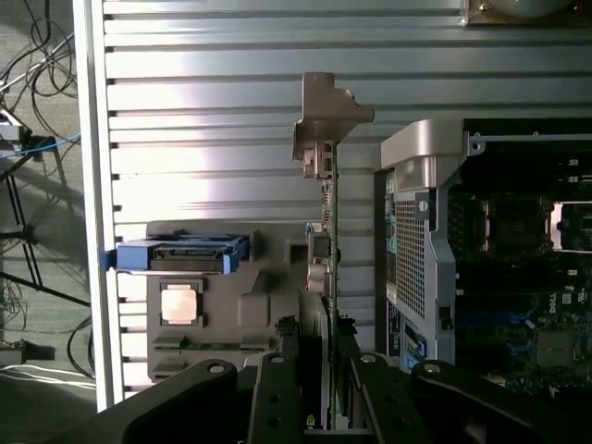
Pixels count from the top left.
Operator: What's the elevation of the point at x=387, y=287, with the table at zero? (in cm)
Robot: It's 2.0 centimeters up.
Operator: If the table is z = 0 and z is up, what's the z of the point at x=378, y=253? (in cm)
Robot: Its height is 1.6 centimeters.
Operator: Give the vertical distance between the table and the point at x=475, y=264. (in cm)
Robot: It's 1.8 centimeters up.
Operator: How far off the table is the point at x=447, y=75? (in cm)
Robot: It's 0.0 centimeters up.
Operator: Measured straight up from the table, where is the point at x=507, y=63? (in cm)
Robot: It's 0.0 centimeters up.
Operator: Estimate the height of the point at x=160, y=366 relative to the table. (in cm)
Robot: It's 1.5 centimeters up.
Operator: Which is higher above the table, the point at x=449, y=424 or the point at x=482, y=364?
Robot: It's the point at x=449, y=424.
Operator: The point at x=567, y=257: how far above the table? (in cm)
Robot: Its height is 1.7 centimeters.
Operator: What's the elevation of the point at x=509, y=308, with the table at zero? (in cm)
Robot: Its height is 1.9 centimeters.
